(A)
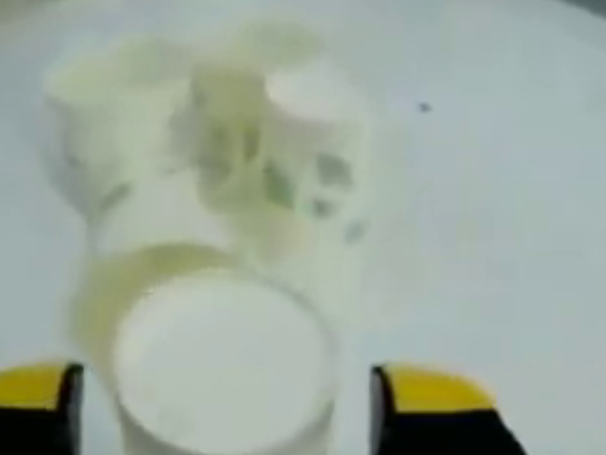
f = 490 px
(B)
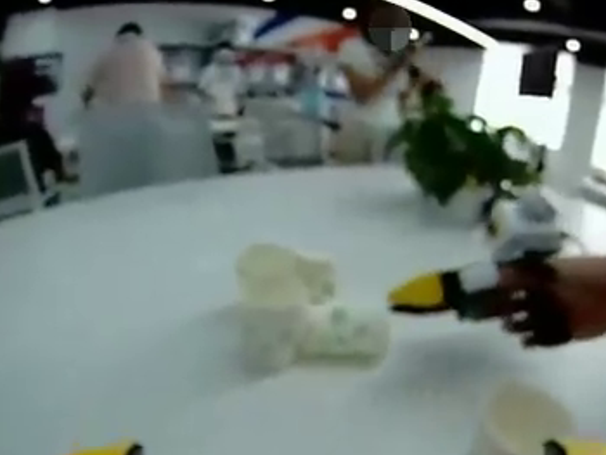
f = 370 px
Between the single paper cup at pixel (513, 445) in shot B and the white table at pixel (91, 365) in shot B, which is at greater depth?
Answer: The white table sits farther back.
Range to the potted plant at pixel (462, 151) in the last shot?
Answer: It's 73.9 centimeters away.
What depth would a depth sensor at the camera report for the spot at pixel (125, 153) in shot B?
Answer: Approximately 101.1 centimeters.
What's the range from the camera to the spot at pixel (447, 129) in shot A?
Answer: It's about 35.7 centimeters away.
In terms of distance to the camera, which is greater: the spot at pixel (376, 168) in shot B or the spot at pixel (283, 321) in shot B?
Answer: That would be the spot at pixel (376, 168) in shot B.
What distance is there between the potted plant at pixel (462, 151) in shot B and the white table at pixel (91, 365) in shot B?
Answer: It comes to 77.2 centimeters.
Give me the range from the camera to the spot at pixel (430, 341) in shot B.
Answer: About 41.2 centimeters from the camera.
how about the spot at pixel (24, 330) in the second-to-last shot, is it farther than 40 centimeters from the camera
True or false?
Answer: false
